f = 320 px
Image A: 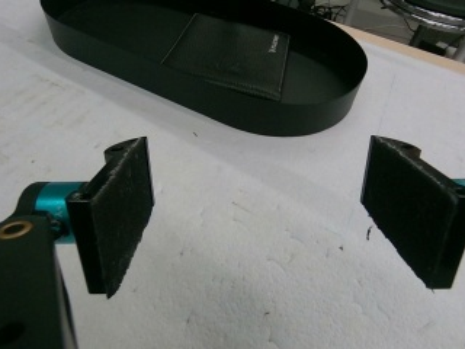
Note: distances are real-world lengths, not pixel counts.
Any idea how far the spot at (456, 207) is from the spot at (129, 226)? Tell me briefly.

Around 3.4 inches.

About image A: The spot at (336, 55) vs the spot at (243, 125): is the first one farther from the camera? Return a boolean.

True

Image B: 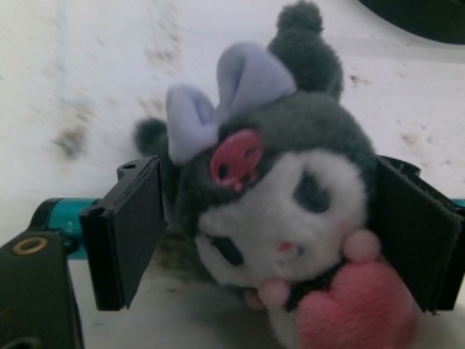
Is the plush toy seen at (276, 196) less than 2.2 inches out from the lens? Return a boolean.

False

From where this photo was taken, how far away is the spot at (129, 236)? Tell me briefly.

Estimated at 3.0 inches.

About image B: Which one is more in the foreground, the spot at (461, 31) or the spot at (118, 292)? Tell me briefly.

Pretty sure it's the spot at (118, 292).

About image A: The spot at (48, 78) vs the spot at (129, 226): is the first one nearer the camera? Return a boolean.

False

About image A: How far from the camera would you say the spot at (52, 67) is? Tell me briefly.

Roughly 10.1 inches.

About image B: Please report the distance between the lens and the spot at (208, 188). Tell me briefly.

I'd estimate 3.4 inches.

